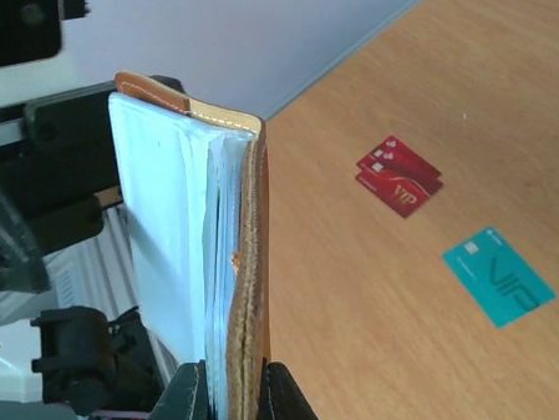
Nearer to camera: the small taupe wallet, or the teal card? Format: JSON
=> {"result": "small taupe wallet"}
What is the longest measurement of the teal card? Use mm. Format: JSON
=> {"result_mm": 80}
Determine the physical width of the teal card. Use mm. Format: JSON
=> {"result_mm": 53}
